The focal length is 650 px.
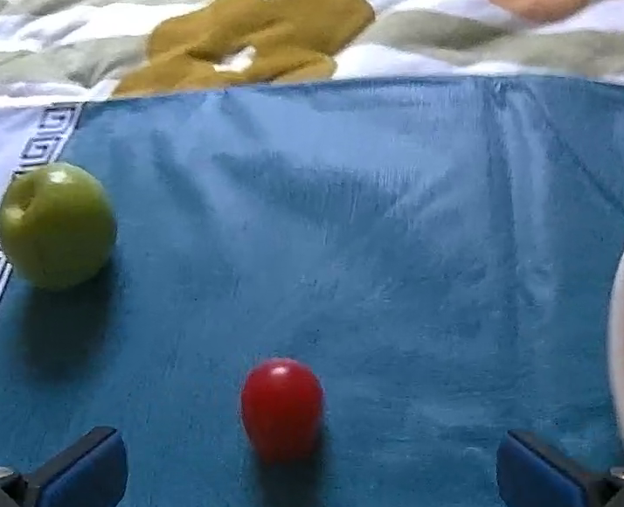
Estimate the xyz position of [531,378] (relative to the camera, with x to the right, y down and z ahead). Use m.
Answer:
(0.080, 0.045, 0.223)

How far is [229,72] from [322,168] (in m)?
0.41

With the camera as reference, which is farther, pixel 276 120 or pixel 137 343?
pixel 276 120

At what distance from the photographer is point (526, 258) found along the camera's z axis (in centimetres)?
25.4

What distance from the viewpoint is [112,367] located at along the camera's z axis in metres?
0.26

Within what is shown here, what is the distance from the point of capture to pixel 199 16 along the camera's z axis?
2.407 ft

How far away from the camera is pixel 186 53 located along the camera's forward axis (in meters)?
0.70

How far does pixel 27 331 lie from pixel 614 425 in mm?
245

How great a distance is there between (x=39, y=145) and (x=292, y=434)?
0.24 m

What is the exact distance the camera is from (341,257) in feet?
0.88

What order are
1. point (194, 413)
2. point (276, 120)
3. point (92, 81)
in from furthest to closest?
point (92, 81)
point (276, 120)
point (194, 413)

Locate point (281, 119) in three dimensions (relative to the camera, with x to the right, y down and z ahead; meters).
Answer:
(-0.015, -0.067, 0.323)

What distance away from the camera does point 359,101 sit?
0.32 metres

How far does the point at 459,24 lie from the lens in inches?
25.58

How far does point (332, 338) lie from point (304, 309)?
0.059ft

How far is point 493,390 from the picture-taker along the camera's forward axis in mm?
224

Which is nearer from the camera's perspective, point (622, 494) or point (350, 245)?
point (622, 494)

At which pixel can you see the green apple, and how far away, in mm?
(55, 224), 252 mm

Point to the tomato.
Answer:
[282,408]
